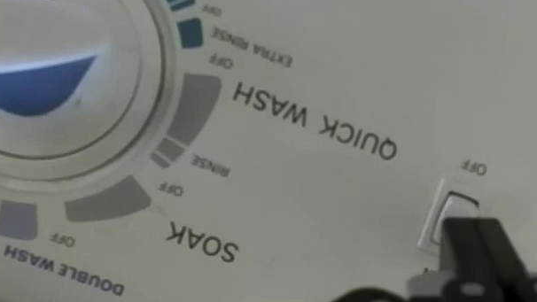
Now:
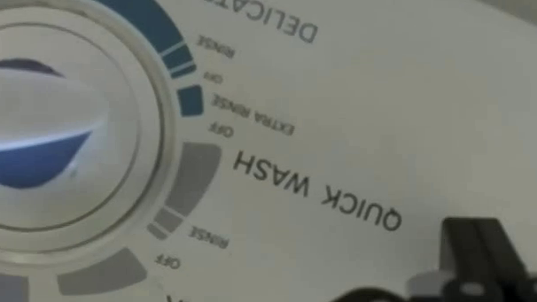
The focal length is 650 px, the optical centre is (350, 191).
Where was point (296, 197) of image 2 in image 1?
[295, 128]
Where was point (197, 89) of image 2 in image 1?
[196, 21]
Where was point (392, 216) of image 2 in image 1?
[387, 145]
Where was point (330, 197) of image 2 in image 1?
[327, 126]
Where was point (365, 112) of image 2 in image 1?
[361, 45]
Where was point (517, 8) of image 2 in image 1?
out of view
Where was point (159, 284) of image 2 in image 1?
[163, 211]
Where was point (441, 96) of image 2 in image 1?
[436, 29]
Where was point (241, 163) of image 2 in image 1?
[240, 94]
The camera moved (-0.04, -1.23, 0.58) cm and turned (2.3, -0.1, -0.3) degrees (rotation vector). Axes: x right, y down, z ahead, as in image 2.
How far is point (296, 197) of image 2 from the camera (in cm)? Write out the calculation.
Same point in image 1: (295, 128)
Lens distortion: small
Corrected for the turn = (295, 128) rotated by (-2.3, 0.1, 0.3) degrees = (297, 154)
Disparity in y = 154 - 197 = -43 px
Pixels from centre = 154 - 191 = -37 px
Depth = (focal length * move down - pixels from centre * move ahead) / disparity = (650 * (-1.23) - (-37) * 0.58) / (-43) = (-799.5 - (-21.46)) / (-43) = -778.04 / (-43) = 18.1 cm
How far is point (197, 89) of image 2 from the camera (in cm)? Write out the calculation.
Same point in image 1: (196, 21)
Lens distortion: small
Corrected for the turn = (196, 21) rotated by (-2.3, 0.1, 0.3) degrees = (199, 48)
Disparity in y = 48 - 89 = -41 px
Pixels from centre = 48 - 191 = -143 px
Depth = (focal length * move down - pixels from centre * move ahead) / disparity = (650 * (-1.23) - (-143) * 0.58) / (-41) = (-799.5 - (-82.94)) / (-41) = -716.56 / (-41) = 17.5 cm
